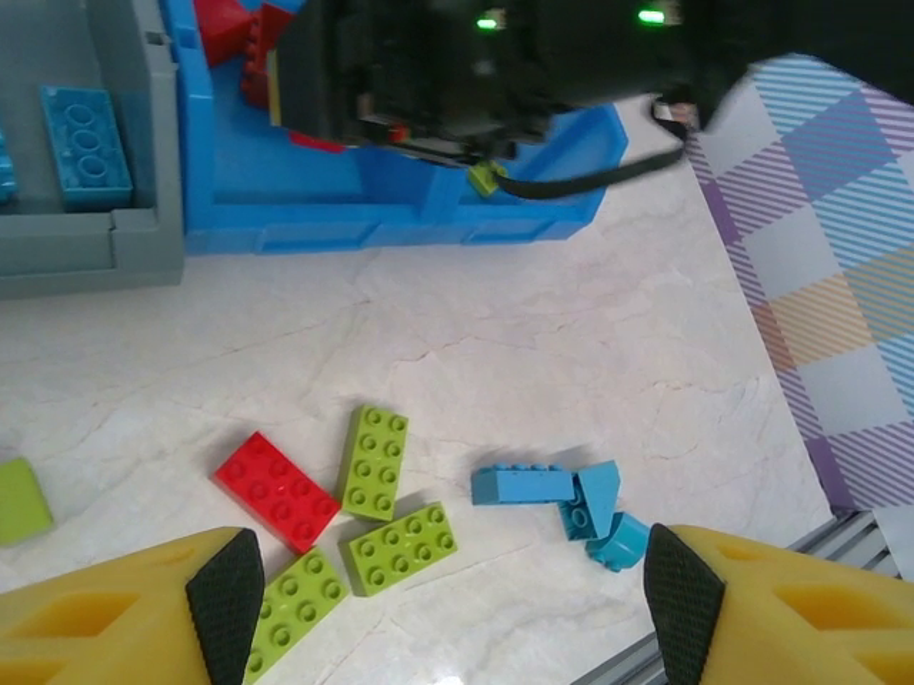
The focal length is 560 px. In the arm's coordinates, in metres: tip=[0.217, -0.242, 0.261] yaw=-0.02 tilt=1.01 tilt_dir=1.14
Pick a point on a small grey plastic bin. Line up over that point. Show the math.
Small grey plastic bin: pixel (86, 250)
Spot straight below the gripper: (196, 587)
Error right in the picture ≈ -0.081 m
Error up in the picture ≈ 0.139 m
Picture right, in the arm's axes = (cos(yaw), sin(yaw)) = (cos(-0.02), sin(-0.02)) = (1.000, -0.020)
Picture up, in the arm's axes = (-sin(yaw), cos(yaw)) = (0.020, 1.000)
Move = error right * picture right + error up * picture up = -0.081 * (1.000, -0.020) + 0.139 * (0.020, 1.000) = (-0.078, 0.141) m
Goal = tip + move = (0.217, -0.242) + (-0.078, 0.141) = (0.139, -0.101) m
Distance to move = sqrt((-0.078)^2 + 0.141^2) = 0.161 m
Lined up before moving (within 0.02 m)? 0.161 >= 0.02, so no
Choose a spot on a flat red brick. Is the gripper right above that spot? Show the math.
Flat red brick: pixel (279, 490)
Spot straight below the gripper: (196, 587)
Error right in the picture ≈ 0.031 m
Error up in the picture ≈ 0.048 m
Picture right, in the arm's axes = (cos(yaw), sin(yaw)) = (cos(-0.02), sin(-0.02)) = (1.000, -0.020)
Picture up, in the arm's axes = (-sin(yaw), cos(yaw)) = (0.020, 1.000)
Move = error right * picture right + error up * picture up = 0.031 * (1.000, -0.020) + 0.048 * (0.020, 1.000) = (0.032, 0.047) m
Goal = tip + move = (0.217, -0.242) + (0.032, 0.047) = (0.249, -0.195) m
Distance to move = sqrt(0.032^2 + 0.047^2) = 0.057 m
Lined up (within 0.02 m)? 0.057 >= 0.02, so no
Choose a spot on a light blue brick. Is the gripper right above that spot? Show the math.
Light blue brick: pixel (86, 143)
Spot straight below the gripper: (196, 587)
Error right in the picture ≈ -0.098 m
Error up in the picture ≈ 0.221 m
Picture right, in the arm's axes = (cos(yaw), sin(yaw)) = (cos(-0.02), sin(-0.02)) = (1.000, -0.020)
Picture up, in the arm's axes = (-sin(yaw), cos(yaw)) = (0.020, 1.000)
Move = error right * picture right + error up * picture up = -0.098 * (1.000, -0.020) + 0.221 * (0.020, 1.000) = (-0.094, 0.223) m
Goal = tip + move = (0.217, -0.242) + (-0.094, 0.223) = (0.123, -0.019) m
Distance to move = sqrt((-0.094)^2 + 0.223^2) = 0.242 m
Lined up (within 0.02 m)? 0.242 >= 0.02, so no
